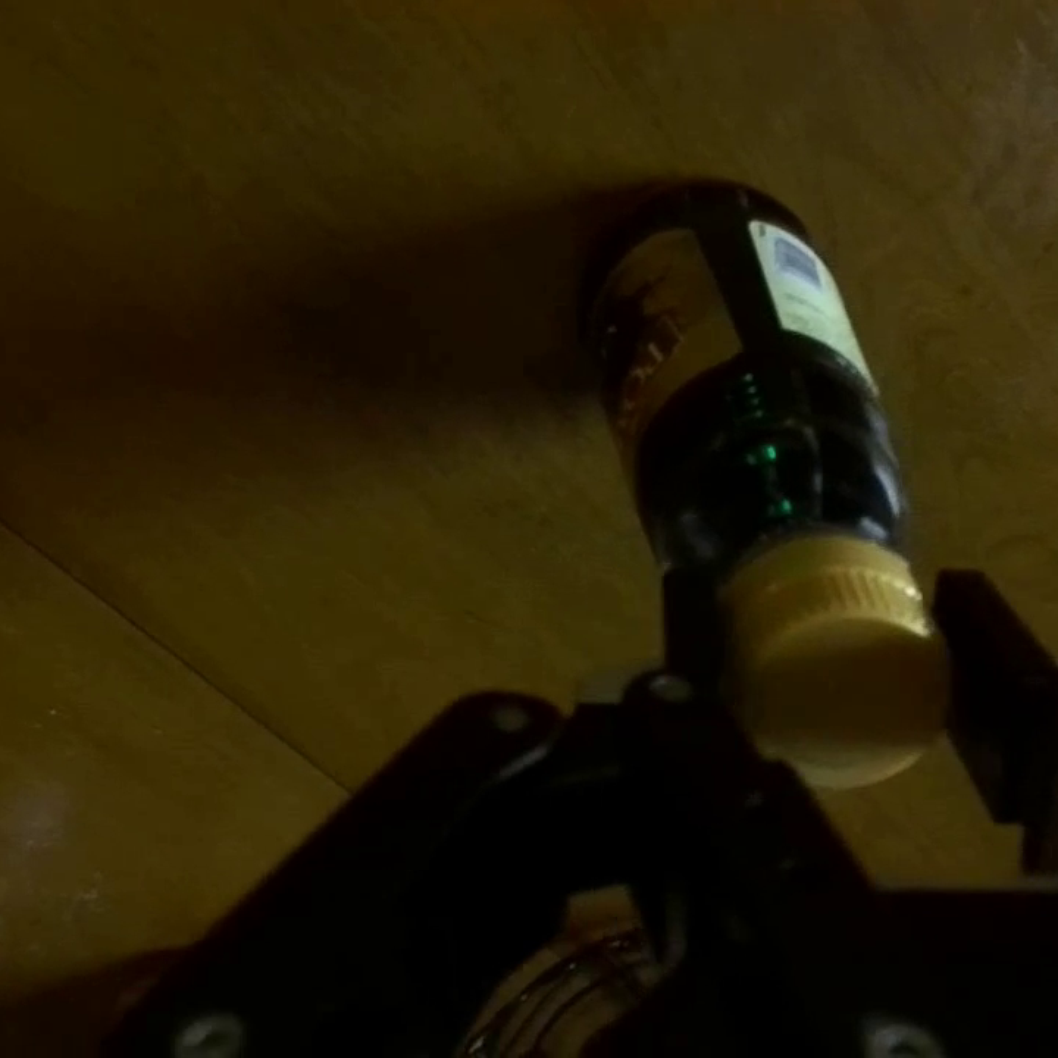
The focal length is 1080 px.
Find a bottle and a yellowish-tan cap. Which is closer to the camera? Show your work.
Bottle: pixel (744, 413), depth ≈ 19.5 cm
Yellowish-tan cap: pixel (835, 648), depth ≈ 15.2 cm
Compare the depths: 15.2 < 19.5
Answer: yellowish-tan cap
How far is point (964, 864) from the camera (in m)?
0.470
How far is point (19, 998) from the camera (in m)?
0.480
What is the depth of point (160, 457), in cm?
36.0
